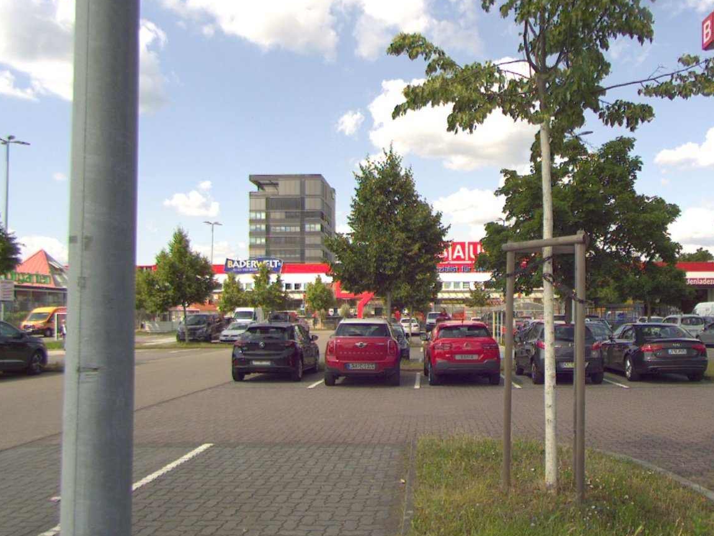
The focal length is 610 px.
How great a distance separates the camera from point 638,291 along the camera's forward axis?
35.3 meters

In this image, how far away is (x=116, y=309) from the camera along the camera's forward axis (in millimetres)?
2156

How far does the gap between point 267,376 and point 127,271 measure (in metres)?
14.0

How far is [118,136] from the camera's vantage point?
87.4 inches

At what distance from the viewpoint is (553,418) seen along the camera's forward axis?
29.5 ft

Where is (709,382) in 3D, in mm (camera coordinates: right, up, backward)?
(8108, -2509, -13216)

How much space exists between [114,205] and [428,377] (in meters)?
12.6

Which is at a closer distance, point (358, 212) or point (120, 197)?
point (120, 197)

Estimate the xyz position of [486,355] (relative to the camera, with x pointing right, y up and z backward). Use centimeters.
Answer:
(301, -194, -1379)

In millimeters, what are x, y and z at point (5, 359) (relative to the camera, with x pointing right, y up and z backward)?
(-9429, -2400, -17465)

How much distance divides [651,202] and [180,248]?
27806 mm

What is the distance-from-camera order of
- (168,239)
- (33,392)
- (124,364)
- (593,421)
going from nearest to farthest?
(124,364) → (593,421) → (33,392) → (168,239)

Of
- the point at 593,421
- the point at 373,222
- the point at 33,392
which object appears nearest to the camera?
the point at 593,421

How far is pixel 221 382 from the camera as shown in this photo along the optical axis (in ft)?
48.3

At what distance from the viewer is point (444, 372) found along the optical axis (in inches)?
573

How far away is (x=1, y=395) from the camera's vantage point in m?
12.1

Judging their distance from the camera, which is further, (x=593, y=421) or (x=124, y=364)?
(x=593, y=421)

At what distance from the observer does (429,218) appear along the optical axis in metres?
18.5

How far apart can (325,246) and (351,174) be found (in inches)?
91.8

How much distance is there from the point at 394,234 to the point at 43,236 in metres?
16.4

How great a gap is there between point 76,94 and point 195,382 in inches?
521

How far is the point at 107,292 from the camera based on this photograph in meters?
2.15

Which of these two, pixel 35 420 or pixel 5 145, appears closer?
pixel 35 420
